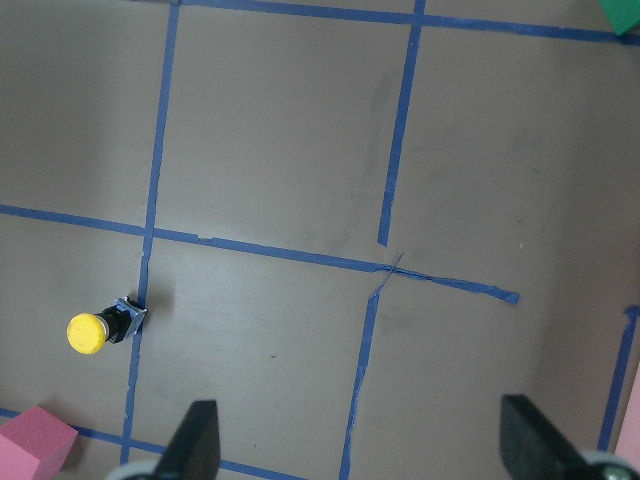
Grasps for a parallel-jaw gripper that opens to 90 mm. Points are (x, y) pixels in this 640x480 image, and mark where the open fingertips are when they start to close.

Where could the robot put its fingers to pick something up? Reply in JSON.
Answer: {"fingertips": [[95, 298], [118, 353]]}

